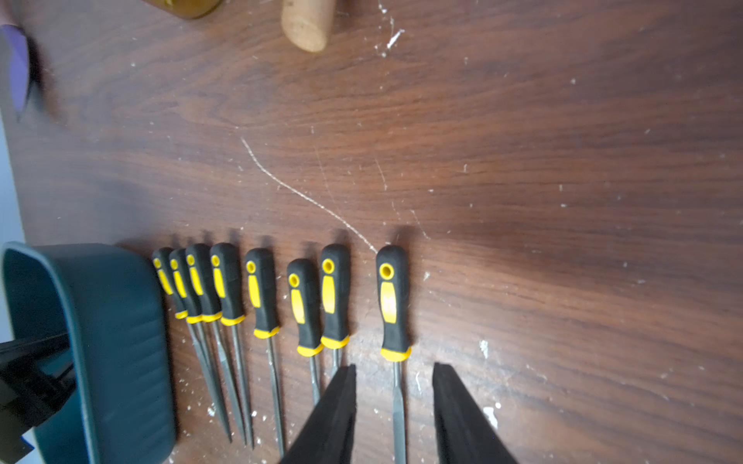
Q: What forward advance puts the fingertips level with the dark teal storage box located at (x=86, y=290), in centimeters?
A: 11 cm
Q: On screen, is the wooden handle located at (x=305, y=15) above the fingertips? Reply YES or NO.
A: YES
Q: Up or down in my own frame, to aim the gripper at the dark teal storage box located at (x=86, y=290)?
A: down
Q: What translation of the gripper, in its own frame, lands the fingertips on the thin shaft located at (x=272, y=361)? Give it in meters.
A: left: 0.09 m, down: 0.09 m and forward: 0.08 m
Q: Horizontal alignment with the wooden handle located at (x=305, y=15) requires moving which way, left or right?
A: left
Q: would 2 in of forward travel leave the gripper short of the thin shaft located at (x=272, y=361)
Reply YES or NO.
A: YES
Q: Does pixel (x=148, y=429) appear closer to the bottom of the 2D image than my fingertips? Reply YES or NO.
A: YES
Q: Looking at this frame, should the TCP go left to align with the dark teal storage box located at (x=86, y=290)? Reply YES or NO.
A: YES
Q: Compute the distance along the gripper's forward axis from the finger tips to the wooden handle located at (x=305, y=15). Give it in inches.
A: 4 in
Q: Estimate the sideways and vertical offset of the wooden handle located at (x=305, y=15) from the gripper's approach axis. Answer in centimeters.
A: left: 4 cm and up: 12 cm
